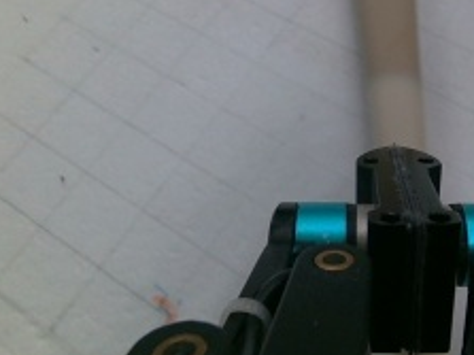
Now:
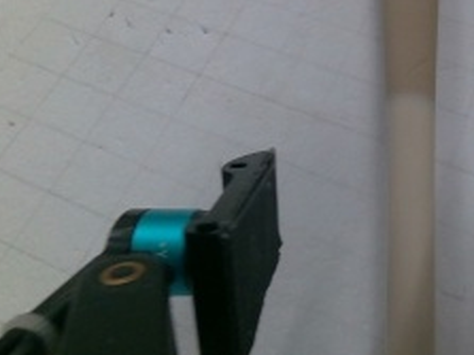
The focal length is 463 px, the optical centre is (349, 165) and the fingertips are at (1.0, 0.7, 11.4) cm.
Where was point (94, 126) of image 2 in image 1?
[177, 61]
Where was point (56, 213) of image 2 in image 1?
[132, 145]
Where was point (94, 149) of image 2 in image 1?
[175, 85]
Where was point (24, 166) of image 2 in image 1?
[105, 94]
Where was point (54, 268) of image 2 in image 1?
[125, 200]
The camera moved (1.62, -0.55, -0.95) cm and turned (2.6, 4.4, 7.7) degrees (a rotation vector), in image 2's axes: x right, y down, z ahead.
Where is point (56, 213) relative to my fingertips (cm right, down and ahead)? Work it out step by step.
In image 1: (132, 145)
Lens distortion: small
Without the rotation = (132, 145) rotated by (-2.6, -4.4, -7.7) degrees = (88, 198)
Shift in x = 88 - 56 = 32 px
Pixels from centre = 88 - 349 = -261 px
Depth = (focal length * move right - pixels from centre * move ahead) / shift = (463 * 1.62 - (-261) * (-0.95)) / 32 = (750.06 - 247.95) / 32 = 502.11 / 32 = 15.7 cm
Right of the camera = (x - centre x) * depth / focal length = (56 - 349) * 15.7 / 463 = -9.9 cm
Down from the camera = (y - centre y) * depth / focal length = (213 - 165) * 15.7 / 463 = 1.6 cm
Offset = (right, down, depth) - fingertips = (-9.9, 1.6, 15.7) - (1.0, 0.7, 11.4) = (-10.9, 0.9, 4.3) cm
Between the fingers? no
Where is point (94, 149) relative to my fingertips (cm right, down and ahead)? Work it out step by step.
In image 1: (175, 85)
Lens distortion: small
Without the rotation = (175, 85) rotated by (-2.6, -4.4, -7.7) degrees = (126, 131)
Shift in x = 126 - 94 = 32 px
Pixels from centre = 126 - 349 = -223 px
Depth = (focal length * move right - pixels from centre * move ahead) / shift = (463 * 1.62 - (-223) * (-0.95)) / 32 = (750.06 - 211.85) / 32 = 538.21 / 32 = 16.8 cm
Right of the camera = (x - centre x) * depth / focal length = (94 - 349) * 16.8 / 463 = -9.3 cm
Down from the camera = (y - centre y) * depth / focal length = (149 - 165) * 16.8 / 463 = -0.6 cm
Offset = (right, down, depth) - fingertips = (-9.3, -0.6, 16.8) - (1.0, 0.7, 11.4) = (-10.3, -1.3, 5.4) cm
Between the fingers? no
